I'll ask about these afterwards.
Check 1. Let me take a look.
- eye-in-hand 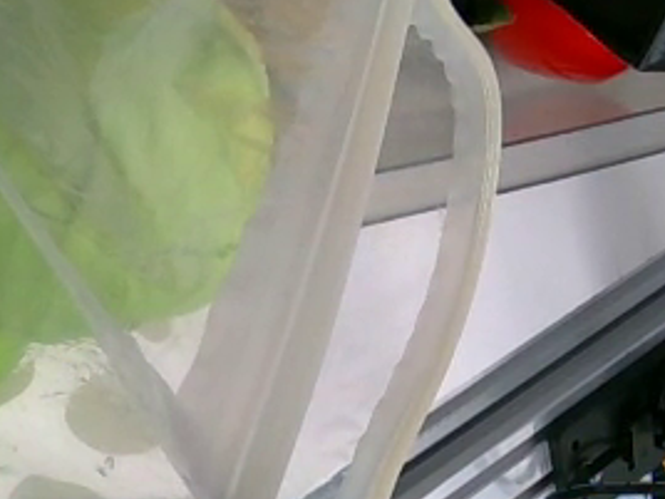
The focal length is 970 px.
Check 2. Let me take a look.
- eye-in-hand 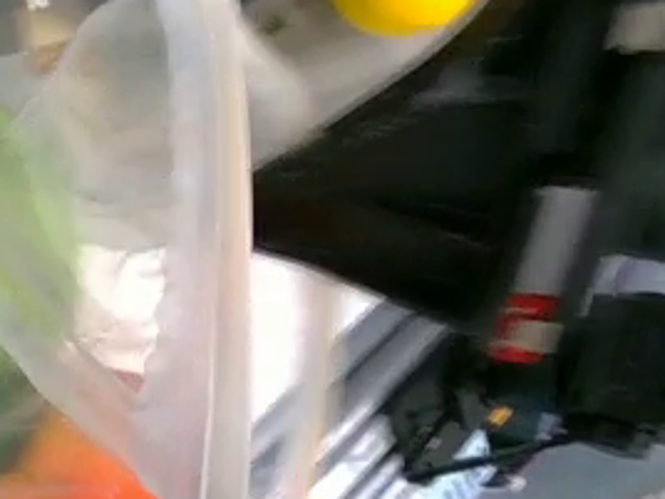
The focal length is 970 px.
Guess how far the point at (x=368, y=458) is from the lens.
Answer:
It's 55.1 centimetres away.
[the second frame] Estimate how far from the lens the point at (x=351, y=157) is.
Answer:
Somewhere near 26.0 centimetres.
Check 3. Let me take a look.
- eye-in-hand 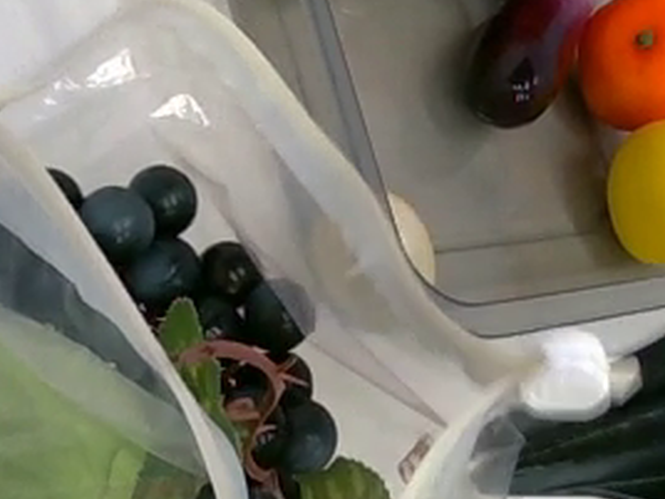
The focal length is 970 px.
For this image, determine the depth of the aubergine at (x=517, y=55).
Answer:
That's 47.5 centimetres.
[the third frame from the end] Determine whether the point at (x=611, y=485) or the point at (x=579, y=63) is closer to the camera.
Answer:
Looks like the point at (x=579, y=63).
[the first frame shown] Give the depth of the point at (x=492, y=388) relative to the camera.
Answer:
Somewhere near 49.6 centimetres.
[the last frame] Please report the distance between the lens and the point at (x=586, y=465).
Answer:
Maybe 19.4 centimetres.
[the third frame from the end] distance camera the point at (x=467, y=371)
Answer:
The point at (x=467, y=371) sits about 48.1 centimetres away.
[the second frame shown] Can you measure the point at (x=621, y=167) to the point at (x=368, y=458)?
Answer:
The distance is about 35.9 centimetres.
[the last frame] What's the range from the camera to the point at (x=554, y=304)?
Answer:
That's 36.6 centimetres.
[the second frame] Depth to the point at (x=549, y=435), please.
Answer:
Roughly 66.2 centimetres from the viewpoint.
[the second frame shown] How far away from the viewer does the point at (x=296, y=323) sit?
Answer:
Maybe 49.1 centimetres.
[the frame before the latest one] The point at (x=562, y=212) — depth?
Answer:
Around 23.1 centimetres.
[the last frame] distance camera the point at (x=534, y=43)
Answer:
48.3 centimetres or so.
